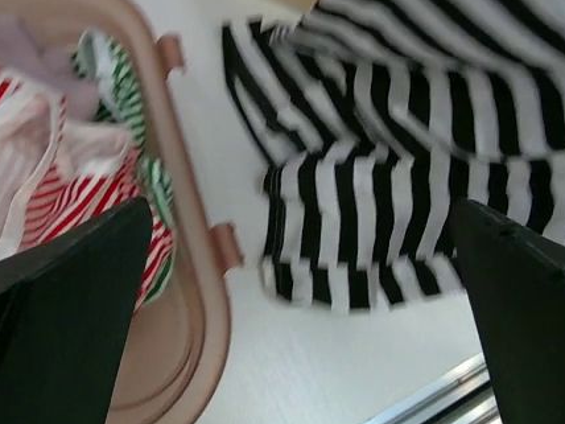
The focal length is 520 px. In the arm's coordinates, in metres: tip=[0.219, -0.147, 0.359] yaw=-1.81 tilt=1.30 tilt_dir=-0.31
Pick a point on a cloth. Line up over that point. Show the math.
Cloth: at (0, 38)
Where the gripper would land: (214, 313)
Gap right in the picture ≈ -0.207 m
Gap up in the picture ≈ 0.227 m
Picture right, in the arm's axes = (cos(yaw), sin(yaw)) = (cos(-1.81), sin(-1.81)) = (-0.237, -0.972)
Picture up, in the arm's axes = (-sin(yaw), cos(yaw)) = (0.972, -0.237)
Move = gap right · picture right + gap up · picture up = -0.207 · (-0.237, -0.972) + 0.227 · (0.972, -0.237) = (0.270, 0.147) m
Target = tip + move = (0.219, -0.147) + (0.270, 0.147) = (0.489, 0.000) m
Distance to move = √(0.270² + 0.147²) = 0.307 m
Lined up already (within 0.02 m)? 0.307 ≥ 0.02, so no
